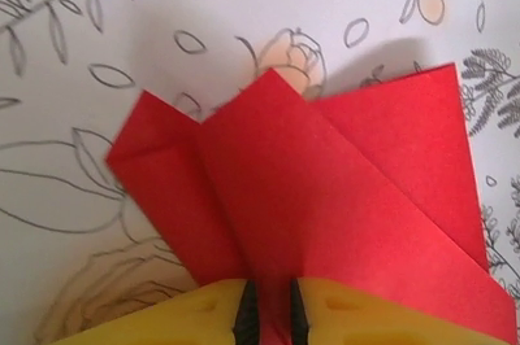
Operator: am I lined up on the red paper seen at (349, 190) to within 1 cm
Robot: No.
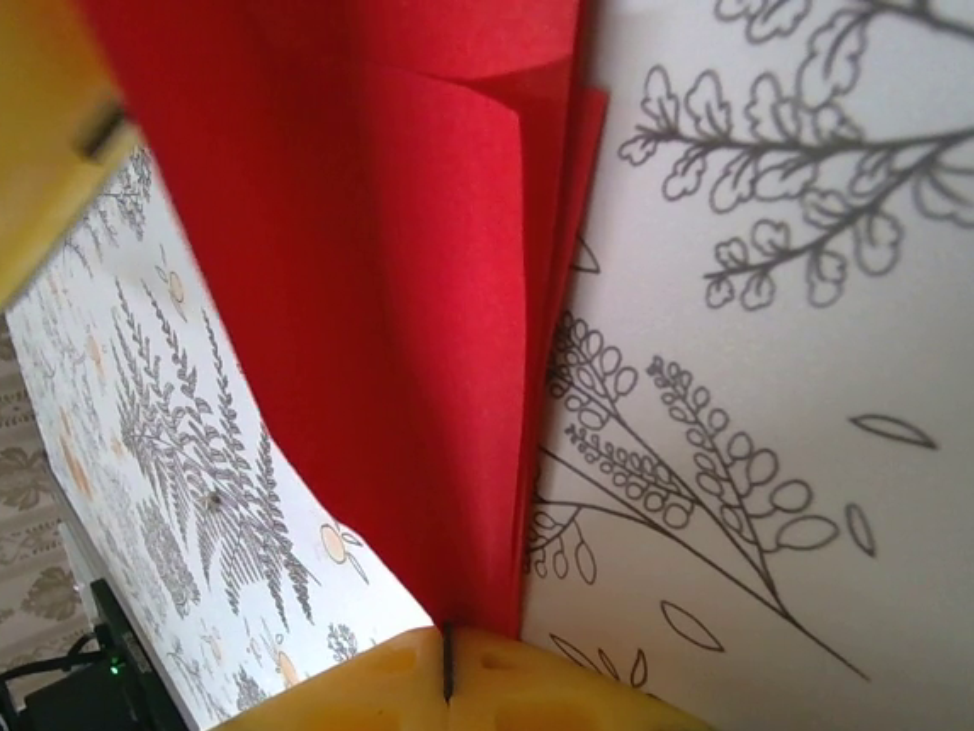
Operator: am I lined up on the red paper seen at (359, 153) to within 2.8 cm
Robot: No.
